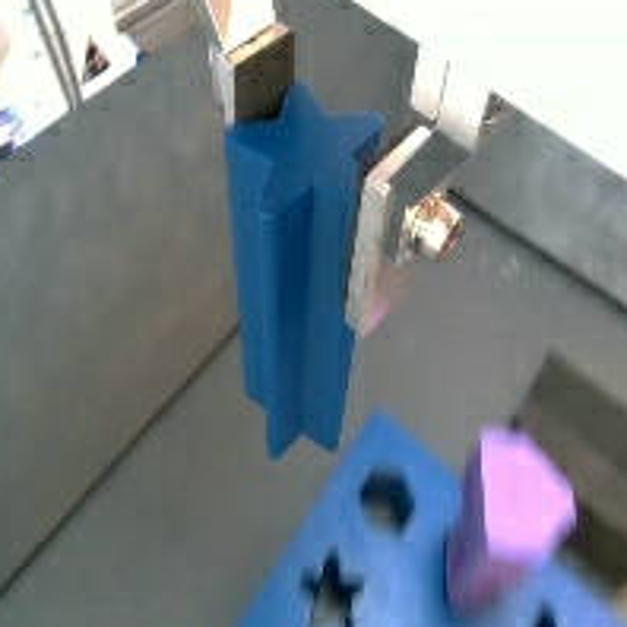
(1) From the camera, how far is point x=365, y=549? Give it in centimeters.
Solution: 35.8 centimeters
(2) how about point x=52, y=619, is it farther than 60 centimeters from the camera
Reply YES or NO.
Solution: NO
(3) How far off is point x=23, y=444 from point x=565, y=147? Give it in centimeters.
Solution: 58.6 centimeters
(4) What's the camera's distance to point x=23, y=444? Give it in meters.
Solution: 0.383 meters
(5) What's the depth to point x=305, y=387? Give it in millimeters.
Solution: 180 millimeters
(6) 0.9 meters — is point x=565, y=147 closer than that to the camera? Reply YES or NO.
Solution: YES
